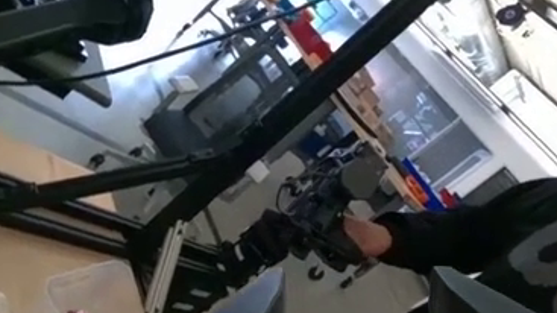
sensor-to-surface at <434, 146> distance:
483 centimetres
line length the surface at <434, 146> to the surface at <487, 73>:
100 centimetres
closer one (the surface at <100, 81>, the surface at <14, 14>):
The surface at <14, 14>
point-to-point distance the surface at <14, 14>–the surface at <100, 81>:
38 centimetres
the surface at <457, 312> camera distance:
9 centimetres
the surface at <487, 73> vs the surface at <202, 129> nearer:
The surface at <202, 129>
